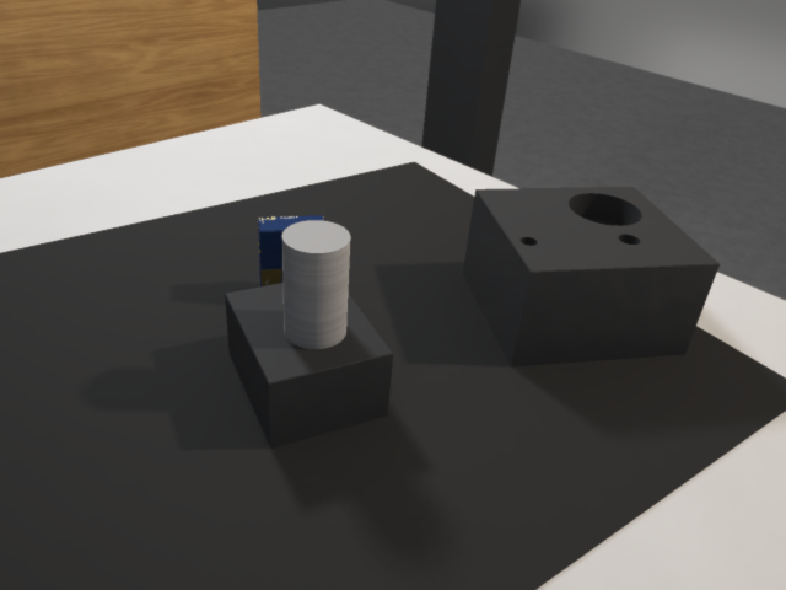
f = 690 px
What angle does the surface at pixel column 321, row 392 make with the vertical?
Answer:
0°
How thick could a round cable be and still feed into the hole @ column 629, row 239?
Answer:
1.4 cm
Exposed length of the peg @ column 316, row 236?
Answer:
5.7 cm
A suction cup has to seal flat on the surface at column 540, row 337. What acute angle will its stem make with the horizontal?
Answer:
0°
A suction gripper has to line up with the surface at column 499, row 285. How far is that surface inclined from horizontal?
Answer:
90°
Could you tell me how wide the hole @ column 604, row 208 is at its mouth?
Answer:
4.9 cm
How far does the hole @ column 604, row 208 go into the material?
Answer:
1.9 cm
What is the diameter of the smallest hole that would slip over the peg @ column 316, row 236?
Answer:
3.3 cm
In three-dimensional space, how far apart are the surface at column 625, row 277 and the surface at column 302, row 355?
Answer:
19.3 cm
